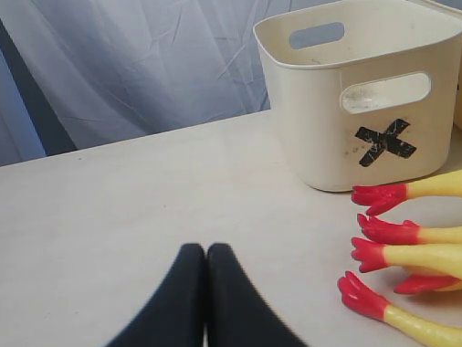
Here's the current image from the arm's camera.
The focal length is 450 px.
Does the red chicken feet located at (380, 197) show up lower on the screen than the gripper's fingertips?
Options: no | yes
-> no
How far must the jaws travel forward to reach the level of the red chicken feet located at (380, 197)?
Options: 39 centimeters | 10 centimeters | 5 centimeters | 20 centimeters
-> 20 centimeters
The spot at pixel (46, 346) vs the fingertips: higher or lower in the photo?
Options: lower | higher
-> lower
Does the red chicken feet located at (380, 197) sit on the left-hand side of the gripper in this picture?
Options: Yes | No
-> No
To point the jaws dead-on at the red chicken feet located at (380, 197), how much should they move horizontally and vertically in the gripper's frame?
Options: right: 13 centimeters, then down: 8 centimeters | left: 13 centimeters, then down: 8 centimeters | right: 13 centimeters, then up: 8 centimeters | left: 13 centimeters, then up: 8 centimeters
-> right: 13 centimeters, then down: 8 centimeters
